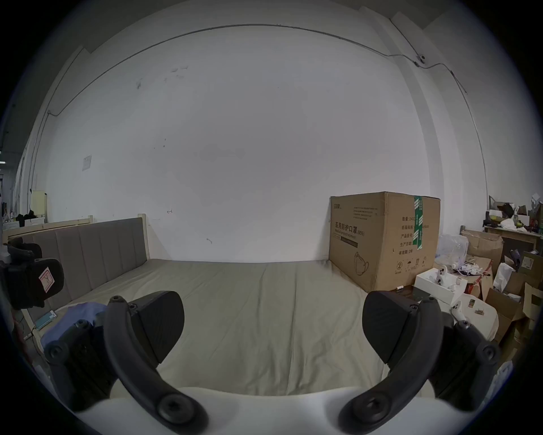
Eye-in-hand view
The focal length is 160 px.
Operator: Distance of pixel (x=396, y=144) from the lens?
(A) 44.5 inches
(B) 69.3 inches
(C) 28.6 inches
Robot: A
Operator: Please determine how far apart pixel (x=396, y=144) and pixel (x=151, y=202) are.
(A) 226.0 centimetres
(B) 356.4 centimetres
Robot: A
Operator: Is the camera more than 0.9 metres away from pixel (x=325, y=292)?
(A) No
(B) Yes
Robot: A
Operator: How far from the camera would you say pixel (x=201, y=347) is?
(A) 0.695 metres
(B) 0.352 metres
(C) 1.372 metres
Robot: B
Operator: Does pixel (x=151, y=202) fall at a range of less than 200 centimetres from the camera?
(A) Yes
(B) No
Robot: A
